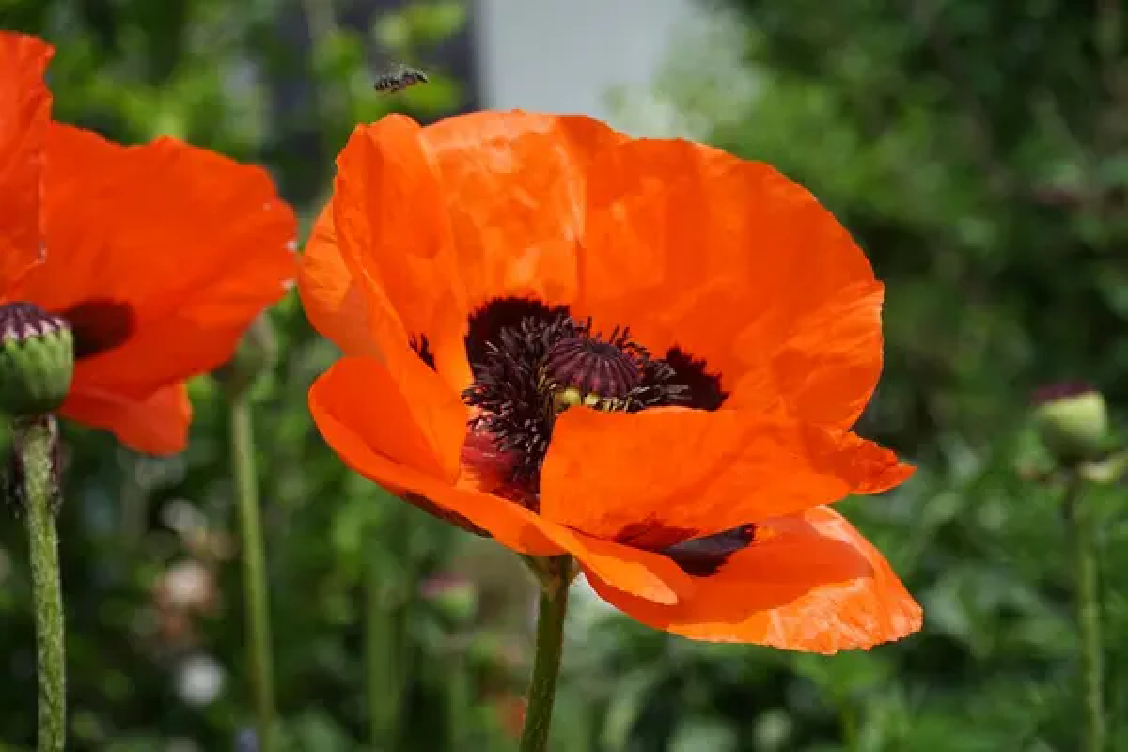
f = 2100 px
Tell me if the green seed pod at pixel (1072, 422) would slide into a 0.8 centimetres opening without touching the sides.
No.
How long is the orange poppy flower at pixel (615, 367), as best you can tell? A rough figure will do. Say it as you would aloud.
Thirteen centimetres.
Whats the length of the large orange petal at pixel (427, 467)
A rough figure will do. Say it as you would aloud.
Six centimetres.
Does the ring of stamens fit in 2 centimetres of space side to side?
No.
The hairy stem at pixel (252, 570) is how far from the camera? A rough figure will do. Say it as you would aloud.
Forty-nine centimetres.
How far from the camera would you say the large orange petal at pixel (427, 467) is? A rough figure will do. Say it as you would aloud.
Thirty-three centimetres.
